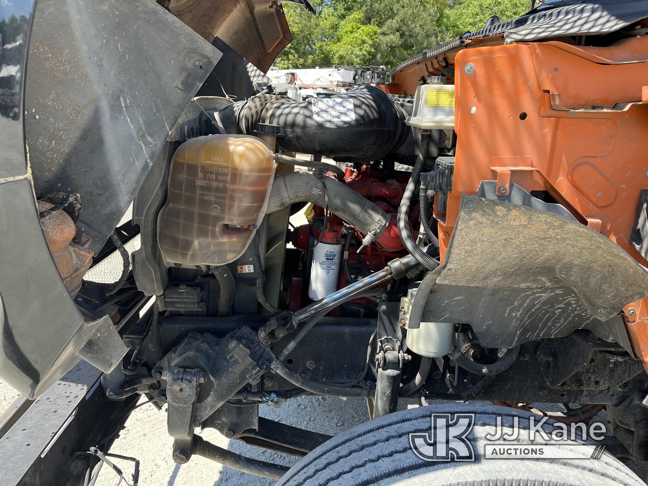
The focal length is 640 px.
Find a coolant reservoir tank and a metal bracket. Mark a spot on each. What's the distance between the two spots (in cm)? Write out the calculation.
Coolant reservoir tank: at (214, 199), depth ≈ 177.2 cm
Metal bracket: at (181, 409), depth ≈ 190.2 cm
Difference in the image plane ≈ 62.1 cm
Depth difference = 190.2 - 177.2 = 13.0 cm
Straight-line distance = sqrt(difference in the image plane^2 + depth difference^2) = sqrt(62.1^2 + 13.0^2) = 63.4 cm
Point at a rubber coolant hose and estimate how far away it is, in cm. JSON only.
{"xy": [405, 208], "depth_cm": 187.2}
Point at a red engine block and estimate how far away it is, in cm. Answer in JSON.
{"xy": [374, 249], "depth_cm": 229.8}
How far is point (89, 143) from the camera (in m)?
1.468
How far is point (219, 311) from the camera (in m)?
2.093
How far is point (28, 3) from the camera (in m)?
1.296
